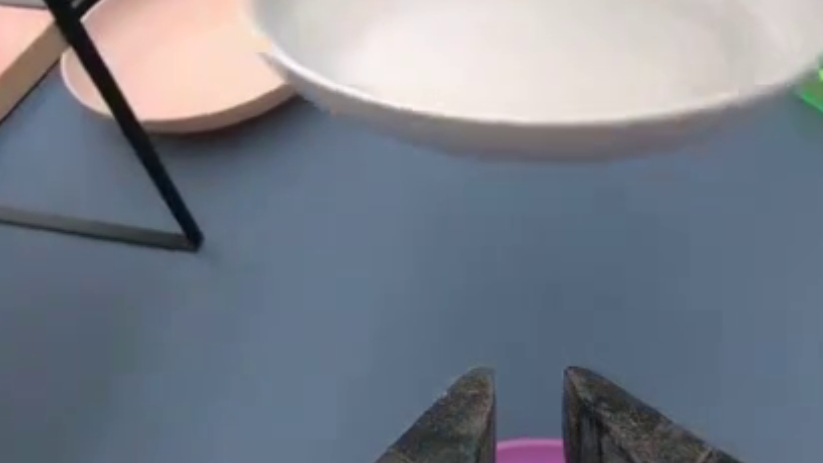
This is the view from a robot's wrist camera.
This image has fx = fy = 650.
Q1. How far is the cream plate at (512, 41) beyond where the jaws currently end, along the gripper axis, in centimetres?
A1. 16.2

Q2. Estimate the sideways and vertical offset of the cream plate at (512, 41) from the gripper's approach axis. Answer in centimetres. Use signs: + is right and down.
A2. [0.5, -6.1]

